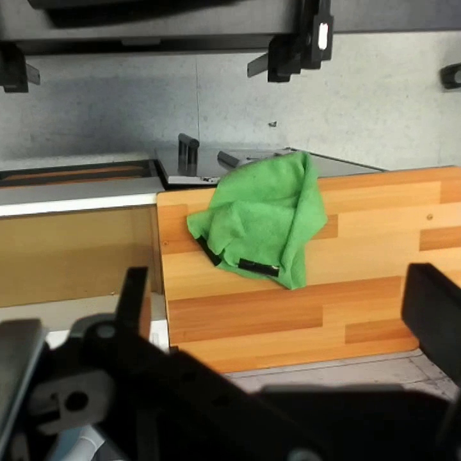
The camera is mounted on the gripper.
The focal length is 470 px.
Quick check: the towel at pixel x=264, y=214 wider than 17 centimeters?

No.

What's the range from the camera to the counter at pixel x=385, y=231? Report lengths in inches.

23.3 inches.

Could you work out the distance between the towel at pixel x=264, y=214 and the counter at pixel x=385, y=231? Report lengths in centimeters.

17.0 centimeters.

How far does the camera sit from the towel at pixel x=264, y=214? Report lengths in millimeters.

540 millimeters.

